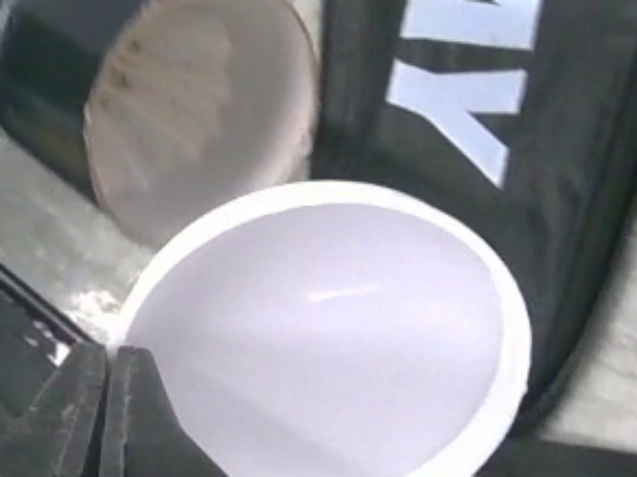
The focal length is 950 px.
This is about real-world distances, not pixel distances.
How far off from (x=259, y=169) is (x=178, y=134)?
2.4 cm

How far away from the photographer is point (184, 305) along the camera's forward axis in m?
0.142

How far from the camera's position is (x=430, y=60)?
378 millimetres

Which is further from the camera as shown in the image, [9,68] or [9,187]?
[9,187]

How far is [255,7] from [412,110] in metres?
0.177

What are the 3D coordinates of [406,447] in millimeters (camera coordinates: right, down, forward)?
(13, 33, 155)

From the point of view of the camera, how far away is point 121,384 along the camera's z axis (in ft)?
0.397

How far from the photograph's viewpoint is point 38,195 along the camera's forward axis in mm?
440

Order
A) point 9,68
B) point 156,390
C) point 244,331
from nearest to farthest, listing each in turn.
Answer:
point 156,390
point 244,331
point 9,68

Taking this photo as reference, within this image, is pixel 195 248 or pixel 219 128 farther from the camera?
pixel 219 128

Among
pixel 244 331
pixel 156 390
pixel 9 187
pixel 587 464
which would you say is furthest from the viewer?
pixel 9 187

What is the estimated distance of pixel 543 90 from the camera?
0.365 metres

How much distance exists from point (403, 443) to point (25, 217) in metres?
0.328

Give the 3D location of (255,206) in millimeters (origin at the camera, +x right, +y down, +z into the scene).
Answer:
(-10, -5, 139)

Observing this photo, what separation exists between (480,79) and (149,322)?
257mm

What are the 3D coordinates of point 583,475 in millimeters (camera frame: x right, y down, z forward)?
(89, 82, 346)

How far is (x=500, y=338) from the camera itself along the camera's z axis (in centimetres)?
15.0

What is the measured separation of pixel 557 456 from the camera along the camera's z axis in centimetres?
34.6

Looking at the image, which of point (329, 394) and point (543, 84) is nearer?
point (329, 394)

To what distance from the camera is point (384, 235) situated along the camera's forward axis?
0.144m

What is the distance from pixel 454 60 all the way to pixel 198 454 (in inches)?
11.79

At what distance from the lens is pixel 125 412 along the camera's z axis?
109 millimetres

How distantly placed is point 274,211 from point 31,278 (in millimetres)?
326
